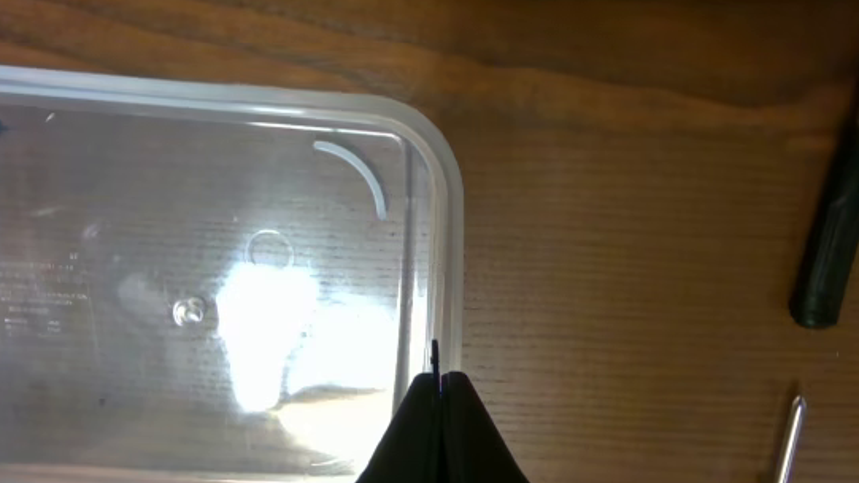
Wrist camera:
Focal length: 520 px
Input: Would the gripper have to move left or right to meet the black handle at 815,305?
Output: Right, I think.
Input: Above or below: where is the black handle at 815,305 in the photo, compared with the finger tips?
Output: The black handle at 815,305 appears above the finger tips in the photo.
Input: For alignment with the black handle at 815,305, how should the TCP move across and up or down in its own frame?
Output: The gripper should go 15.3 cm to the right and 4.5 cm down.
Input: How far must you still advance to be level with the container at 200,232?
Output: 11.1 cm or so.
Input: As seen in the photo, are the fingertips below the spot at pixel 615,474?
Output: No.
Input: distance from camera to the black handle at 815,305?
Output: Maybe 20.7 cm.
